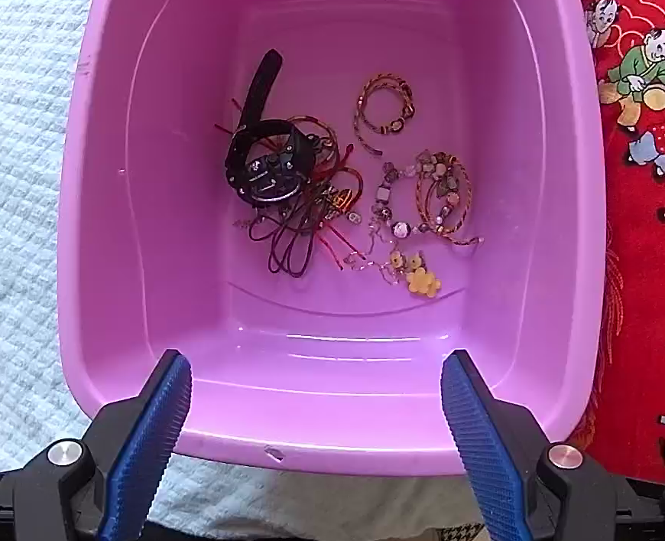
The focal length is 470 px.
The camera is separated from the surface at (28, 498) by six centimetres.
A straight line from the surface at (28, 498) to the surface at (162, 72) would be twenty-seven centimetres long.
The surface at (362, 493) lies at roughly thirty-seven centimetres from the camera.
The depth of the surface at (41, 281) minus the depth of the surface at (162, 72) comes out to thirteen centimetres.
